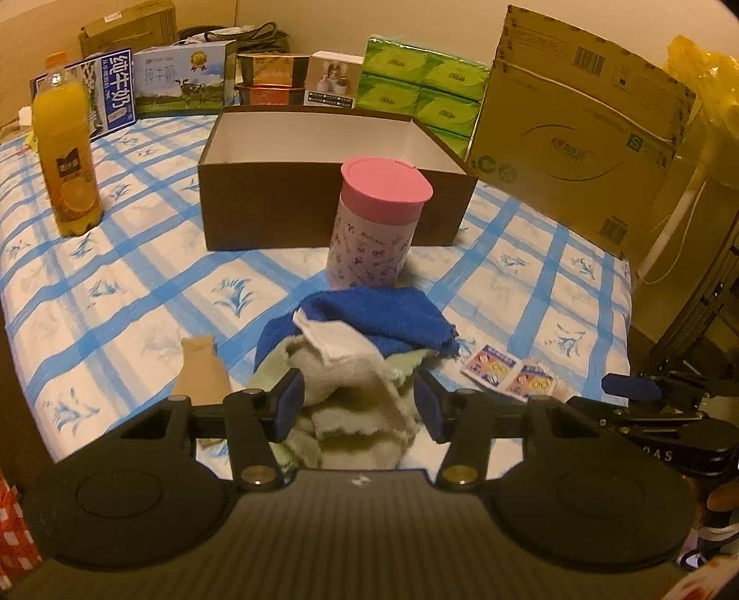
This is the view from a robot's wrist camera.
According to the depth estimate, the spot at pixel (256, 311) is 34.7 centimeters from the camera.
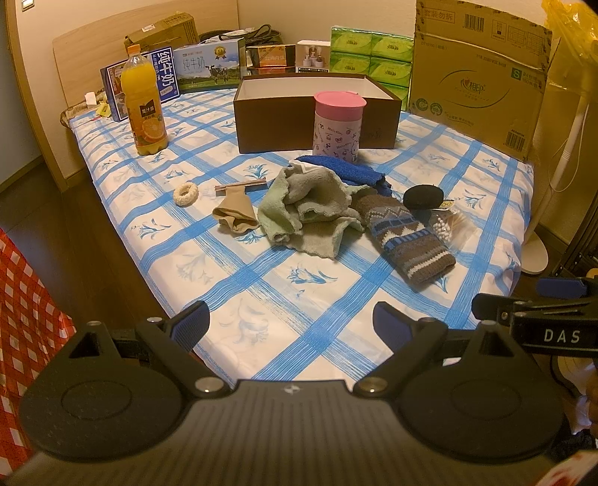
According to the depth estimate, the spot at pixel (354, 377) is 24.1 centimeters from the camera.
